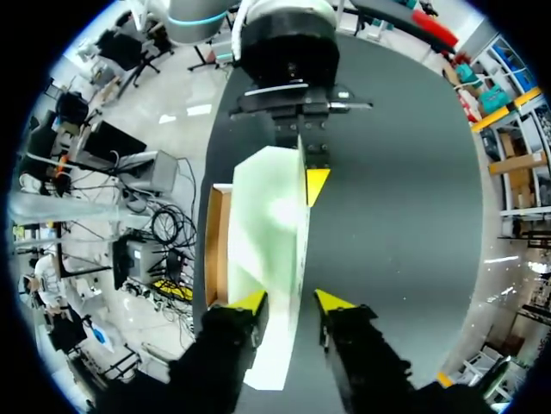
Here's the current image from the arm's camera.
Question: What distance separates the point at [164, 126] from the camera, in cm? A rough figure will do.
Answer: ~111 centimetres

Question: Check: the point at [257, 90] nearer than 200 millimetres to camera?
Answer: yes

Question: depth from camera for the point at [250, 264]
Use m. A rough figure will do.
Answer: ~0.14 metres

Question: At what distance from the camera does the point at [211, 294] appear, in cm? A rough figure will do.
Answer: ~26 centimetres

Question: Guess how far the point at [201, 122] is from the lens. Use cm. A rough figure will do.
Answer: ~107 centimetres

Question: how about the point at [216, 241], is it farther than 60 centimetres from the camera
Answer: no

